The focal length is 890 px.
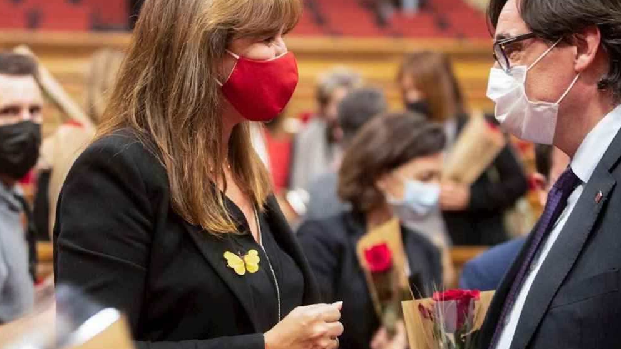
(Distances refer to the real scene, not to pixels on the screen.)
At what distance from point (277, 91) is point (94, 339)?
1.06 metres

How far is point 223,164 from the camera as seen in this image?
2083 mm

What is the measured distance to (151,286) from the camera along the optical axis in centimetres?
181

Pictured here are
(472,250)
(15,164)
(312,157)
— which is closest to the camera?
(15,164)

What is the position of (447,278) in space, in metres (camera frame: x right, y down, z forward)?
(0.60, 0.46, 3.90)

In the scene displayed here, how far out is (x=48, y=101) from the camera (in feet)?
13.0

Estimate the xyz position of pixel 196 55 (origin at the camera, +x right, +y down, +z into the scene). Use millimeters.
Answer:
(-246, -255, 1905)

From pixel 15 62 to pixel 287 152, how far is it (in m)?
2.75

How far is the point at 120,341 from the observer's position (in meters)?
1.09

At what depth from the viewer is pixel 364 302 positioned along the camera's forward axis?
3287 millimetres

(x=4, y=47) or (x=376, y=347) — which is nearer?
(x=376, y=347)

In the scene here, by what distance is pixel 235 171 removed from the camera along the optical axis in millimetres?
2167

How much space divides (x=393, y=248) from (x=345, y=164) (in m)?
0.65

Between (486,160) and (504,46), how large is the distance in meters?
2.70

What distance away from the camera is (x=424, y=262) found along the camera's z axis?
11.4ft

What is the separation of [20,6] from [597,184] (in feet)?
25.5

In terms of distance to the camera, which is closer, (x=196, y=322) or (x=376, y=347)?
(x=196, y=322)

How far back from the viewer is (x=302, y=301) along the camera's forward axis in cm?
214

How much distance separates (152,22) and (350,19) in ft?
25.7

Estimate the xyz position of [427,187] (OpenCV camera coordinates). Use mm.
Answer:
(502, 58, 3803)

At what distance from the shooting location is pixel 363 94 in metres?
4.77

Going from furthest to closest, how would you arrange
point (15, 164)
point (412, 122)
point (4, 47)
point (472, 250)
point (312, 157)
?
point (4, 47) → point (312, 157) → point (472, 250) → point (412, 122) → point (15, 164)

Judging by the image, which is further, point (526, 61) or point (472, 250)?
point (472, 250)
